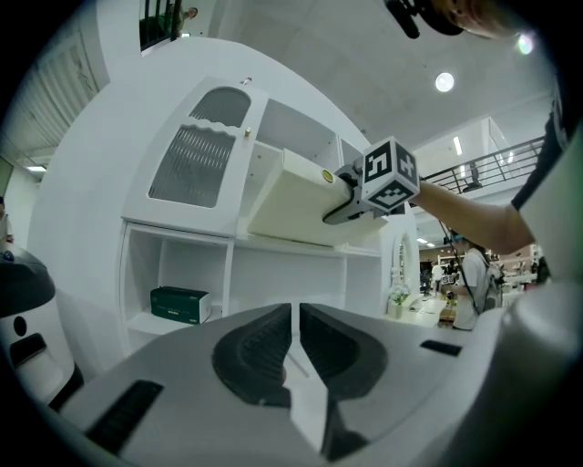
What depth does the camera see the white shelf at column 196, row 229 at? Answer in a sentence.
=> Looking through the camera, the white shelf at column 196, row 229 is about 28.1 cm away.
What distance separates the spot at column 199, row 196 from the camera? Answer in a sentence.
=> The distance from the camera to the spot at column 199, row 196 comes out to 29.7 cm.
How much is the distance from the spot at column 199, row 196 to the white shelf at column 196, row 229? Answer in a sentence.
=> distance from the spot at column 199, row 196 to the white shelf at column 196, row 229 is roughly 8.4 cm
